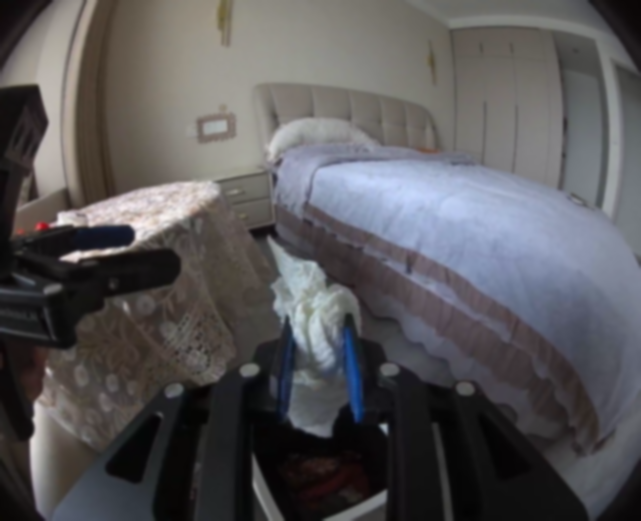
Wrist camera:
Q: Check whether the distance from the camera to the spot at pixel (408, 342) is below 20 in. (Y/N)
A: N
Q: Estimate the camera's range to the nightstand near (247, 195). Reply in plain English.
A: 55.1 in.
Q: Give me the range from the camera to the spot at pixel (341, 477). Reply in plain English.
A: 13.3 in or so.
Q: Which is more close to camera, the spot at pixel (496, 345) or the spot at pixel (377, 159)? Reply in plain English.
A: The spot at pixel (496, 345), it seems.
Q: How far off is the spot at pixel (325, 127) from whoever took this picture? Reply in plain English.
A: Maybe 59.4 in.
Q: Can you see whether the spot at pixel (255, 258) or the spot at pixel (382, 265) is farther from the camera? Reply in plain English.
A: Farther: the spot at pixel (382, 265)
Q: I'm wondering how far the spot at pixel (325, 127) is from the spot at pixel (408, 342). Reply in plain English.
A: Roughly 55.2 in.
